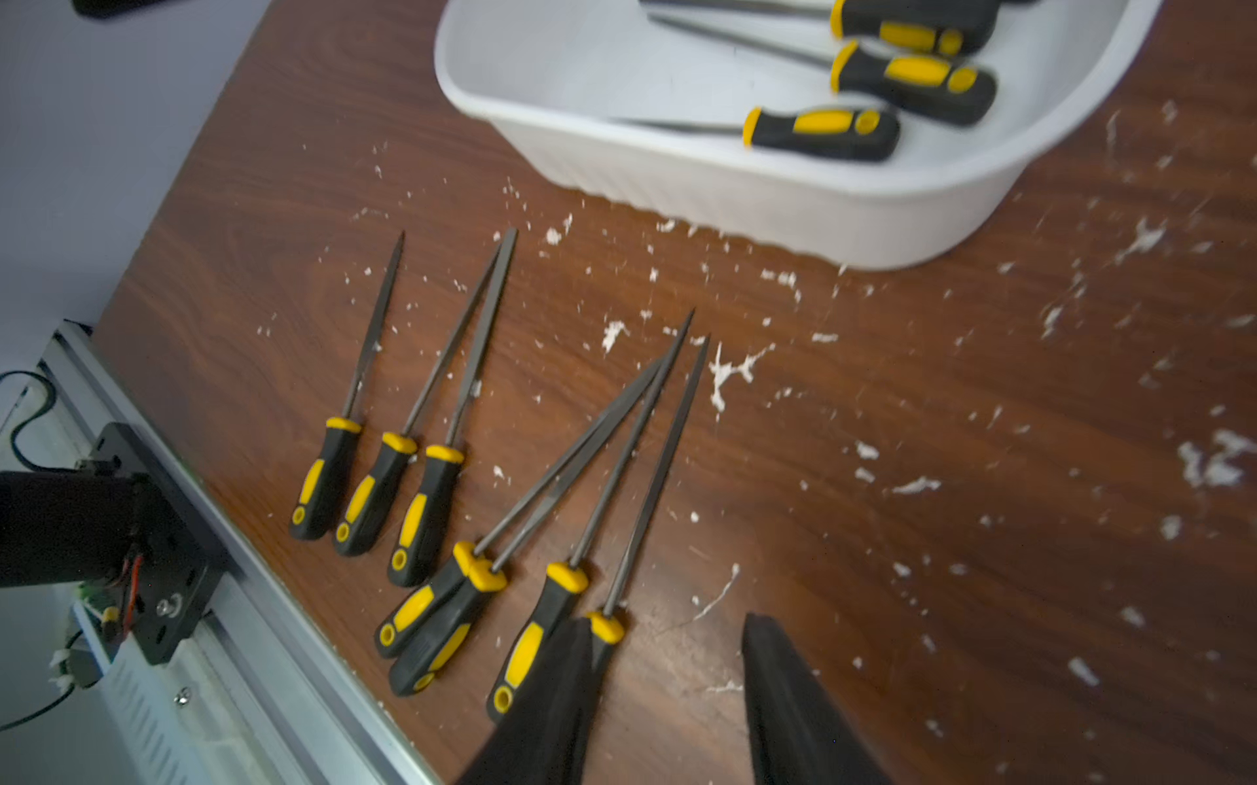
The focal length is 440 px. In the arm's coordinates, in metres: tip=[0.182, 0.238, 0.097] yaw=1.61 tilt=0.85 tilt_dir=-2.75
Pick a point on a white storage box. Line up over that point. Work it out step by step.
White storage box: pixel (543, 67)
Spot straight below the gripper: (727, 606)
Offset right in the image ~ -0.082 m
Offset up in the image ~ 0.256 m
Image right, in the arm's axes = (cos(yaw), sin(yaw)) = (cos(1.61), sin(1.61)) = (-0.039, 0.999)
Image up, in the arm's axes = (-sin(yaw), cos(yaw)) = (-0.999, -0.039)
Move = offset right * image right + offset up * image up = -0.082 * (-0.039, 0.999) + 0.256 * (-0.999, -0.039) = (-0.253, -0.092) m
Goal = tip + move = (0.182, 0.238) + (-0.253, -0.092) = (-0.071, 0.146) m
Distance to move = sqrt((-0.253)**2 + (-0.092)**2) = 0.269 m
Lined up before the move (within 0.02 m)? 0.269 >= 0.02, so no
